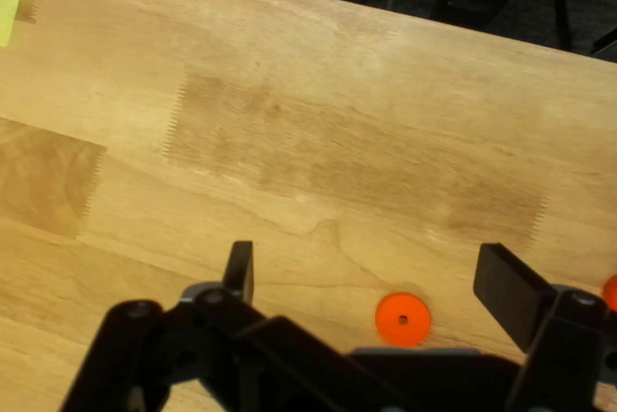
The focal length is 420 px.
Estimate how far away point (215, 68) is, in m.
0.321
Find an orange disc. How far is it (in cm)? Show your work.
Position in the image: (401, 312)
Endpoints: (375, 319), (431, 319)
Apparent span = 431 - 375 = 56 px
Actual span ~ 3.7 cm
Depth = focal length * actual span / apparent span = 420 * 3.7 / 56 = 27.8 cm
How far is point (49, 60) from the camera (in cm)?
34.0
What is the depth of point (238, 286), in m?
0.124
